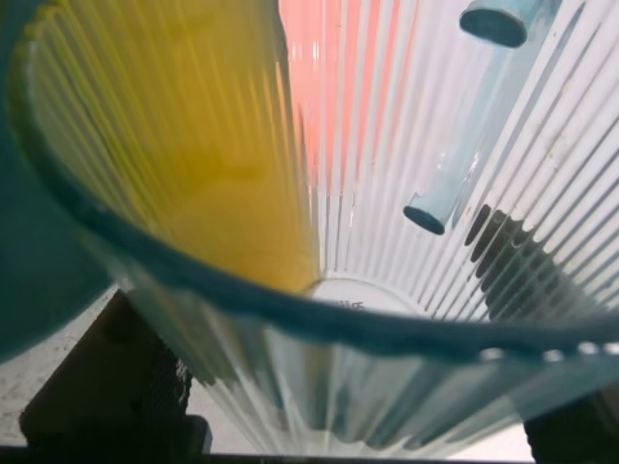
Q: Along the viewing direction, how far away is the surface at <63, 387>? (in millimetres) No need to be exact.
A: 67 millimeters.
Q: How distant is the surface at <63, 387> from the surface at <1, 21>? (in millimetres) No need to be exact.
A: 133 millimeters.
Q: What's the range from the camera to the surface at <13, 342>? (in millimetres) No need to be exact.
A: 102 millimeters.
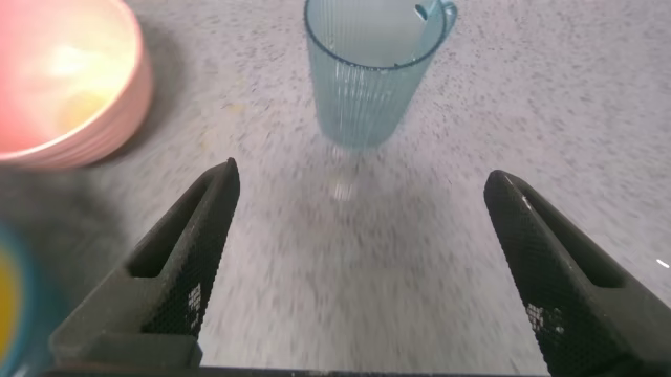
Q: Along the viewing direction, how far away is the surface at <65, 117>? (in millimetres) No need to be exact.
A: 281 millimeters.
Q: How distant is the surface at <654, 102> from the surface at <94, 298>? (in millimetres) No need to be exact.
A: 442 millimeters.
Q: What's the range from the camera to the surface at <492, 79>? (in millimetres) No need to be exact.
A: 318 millimeters.
